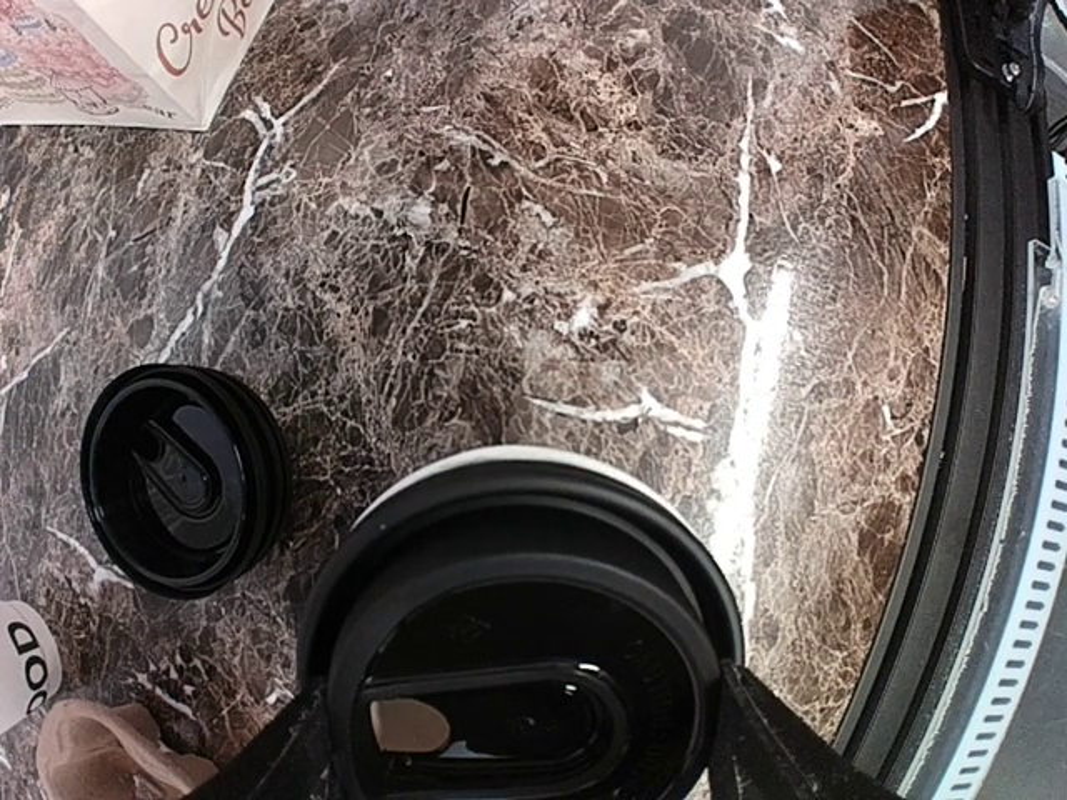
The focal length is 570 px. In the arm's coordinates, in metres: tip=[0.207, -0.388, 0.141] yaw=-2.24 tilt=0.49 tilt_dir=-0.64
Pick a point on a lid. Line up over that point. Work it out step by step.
Lid: at (515, 617)
Going straight down, the gripper lands at: (533, 705)
Gap right in the picture ≈ -0.002 m
Gap up in the picture ≈ 0.020 m
Picture right, in the arm's axes = (cos(yaw), sin(yaw)) = (cos(-2.24), sin(-2.24)) = (-0.620, -0.784)
Picture up, in the arm's axes = (-sin(yaw), cos(yaw)) = (0.784, -0.620)
Move = gap right × picture right + gap up × picture up = -0.002 × (-0.620, -0.784) + 0.020 × (0.784, -0.620) = (0.017, -0.011) m
Target = tip + move = (0.207, -0.388) + (0.017, -0.011) = (0.224, -0.399) m
Length of the move = √(0.017² + (-0.011)²) = 0.02025 m
Lined up before the move (within 0.02 m)? 0.02025 ≥ 0.02, so no
